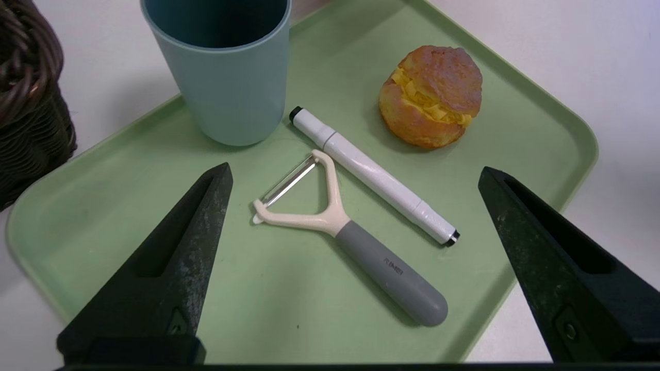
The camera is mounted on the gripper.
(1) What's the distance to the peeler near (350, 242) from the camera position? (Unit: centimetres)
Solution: About 22 centimetres.
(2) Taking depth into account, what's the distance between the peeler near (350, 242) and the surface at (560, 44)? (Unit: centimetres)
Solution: About 32 centimetres.
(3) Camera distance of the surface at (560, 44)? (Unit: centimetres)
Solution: About 34 centimetres.
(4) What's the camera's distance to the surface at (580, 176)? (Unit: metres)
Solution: About 0.28 metres.
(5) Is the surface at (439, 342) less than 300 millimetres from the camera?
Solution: Yes.
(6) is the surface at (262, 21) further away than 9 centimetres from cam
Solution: Yes.
